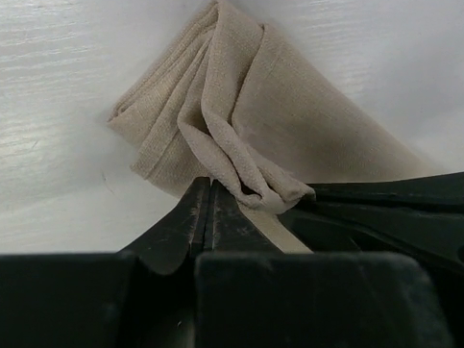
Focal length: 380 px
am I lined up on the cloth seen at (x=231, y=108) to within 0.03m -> yes
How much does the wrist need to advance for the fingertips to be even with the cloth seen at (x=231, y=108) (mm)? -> 32mm
